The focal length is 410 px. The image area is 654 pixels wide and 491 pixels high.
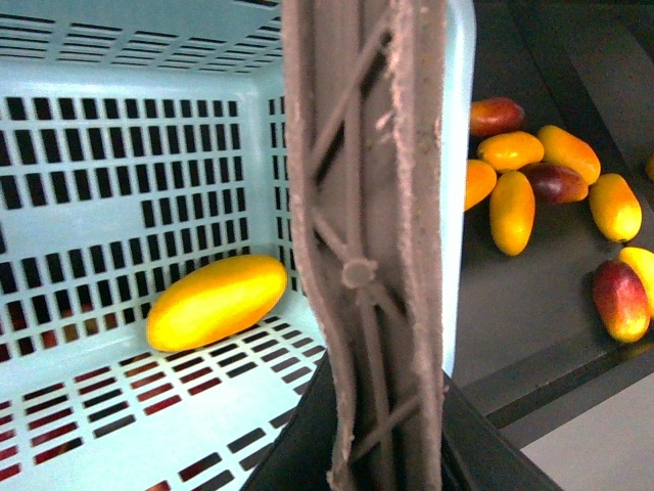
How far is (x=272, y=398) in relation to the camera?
0.264 meters

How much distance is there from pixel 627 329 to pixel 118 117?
69.0 centimetres

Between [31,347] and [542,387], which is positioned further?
[542,387]

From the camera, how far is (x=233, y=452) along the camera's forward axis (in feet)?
0.750

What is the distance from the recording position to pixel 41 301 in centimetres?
27.7

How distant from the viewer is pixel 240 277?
1.040 feet

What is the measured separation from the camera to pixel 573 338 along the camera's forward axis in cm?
58.1

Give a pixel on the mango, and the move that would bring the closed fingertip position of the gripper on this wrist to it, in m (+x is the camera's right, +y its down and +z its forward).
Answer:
(218,301), offset (-0.091, 0.019, 0.201)

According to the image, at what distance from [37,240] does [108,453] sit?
0.475ft

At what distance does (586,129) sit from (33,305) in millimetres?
846

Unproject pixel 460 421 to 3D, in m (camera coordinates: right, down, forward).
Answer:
(0.023, 0.030, 0.070)

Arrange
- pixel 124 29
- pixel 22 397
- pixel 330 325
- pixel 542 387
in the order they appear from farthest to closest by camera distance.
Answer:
pixel 542 387 → pixel 22 397 → pixel 124 29 → pixel 330 325

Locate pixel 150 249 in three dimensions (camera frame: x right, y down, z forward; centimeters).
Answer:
(-13.6, -0.1, 31.4)

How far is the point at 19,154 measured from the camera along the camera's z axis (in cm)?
25.5

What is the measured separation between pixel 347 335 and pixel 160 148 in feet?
0.931

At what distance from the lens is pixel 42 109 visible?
10.15 inches

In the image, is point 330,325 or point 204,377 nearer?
point 330,325

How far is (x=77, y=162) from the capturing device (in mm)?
273
